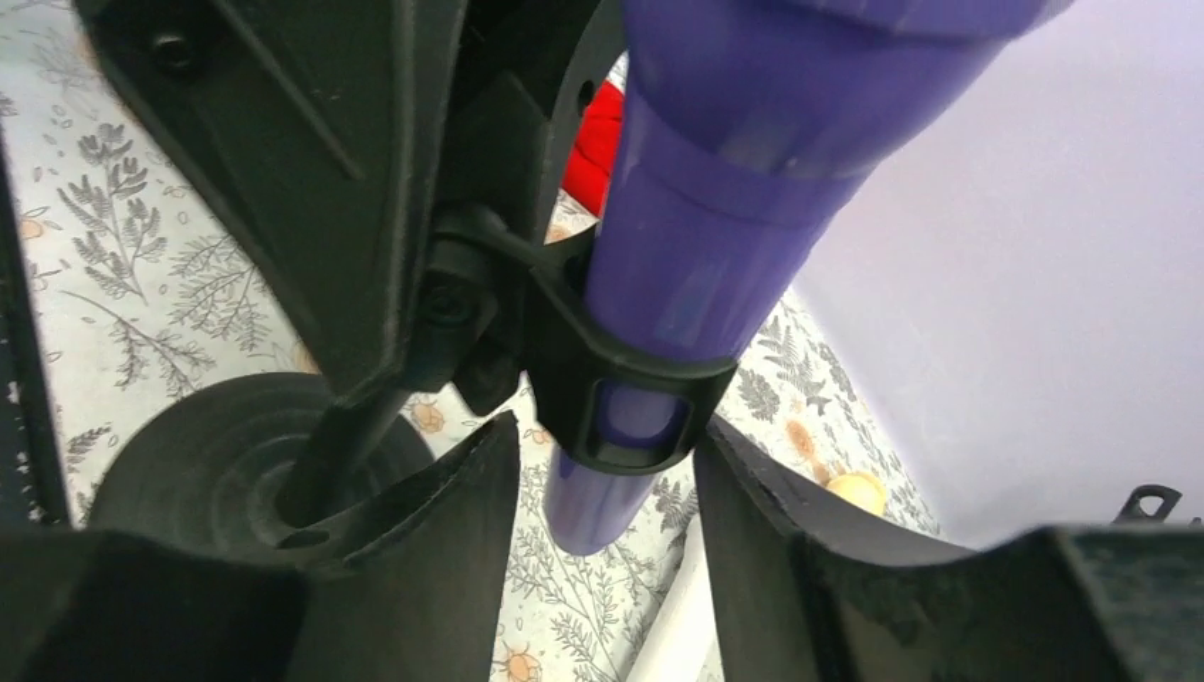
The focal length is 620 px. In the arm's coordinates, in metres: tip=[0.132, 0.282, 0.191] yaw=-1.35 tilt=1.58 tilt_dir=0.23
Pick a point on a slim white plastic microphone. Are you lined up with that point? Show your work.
Slim white plastic microphone: at (687, 652)
Spot straight below the gripper: (351, 619)
Error right in the picture ≈ 0.171 m
Error up in the picture ≈ 0.007 m (measured in the arm's xy plane; from this camera angle, the point appears below the landing spot)
Picture right, in the arm's axes = (cos(yaw), sin(yaw)) = (cos(-1.35), sin(-1.35)) = (0.219, -0.976)
Picture up, in the arm's axes = (-sin(yaw), cos(yaw)) = (0.976, 0.219)
Move = error right × picture right + error up × picture up = 0.171 × (0.219, -0.976) + 0.007 × (0.976, 0.219) = (0.044, -0.165) m
New position = tip + move = (0.132, 0.282) + (0.044, -0.165) = (0.176, 0.117) m
Length of the move = √(0.044² + (-0.165)²) = 0.171 m
Lined up (within 0.02 m)? 0.171 ≥ 0.02, so no
